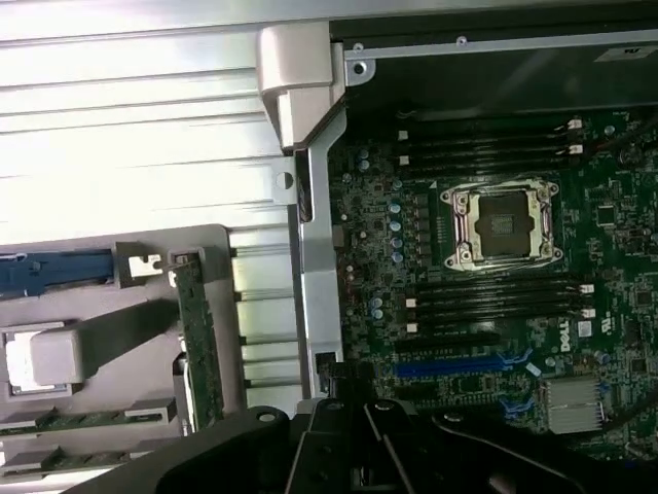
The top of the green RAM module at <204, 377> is three inches above the tabletop.
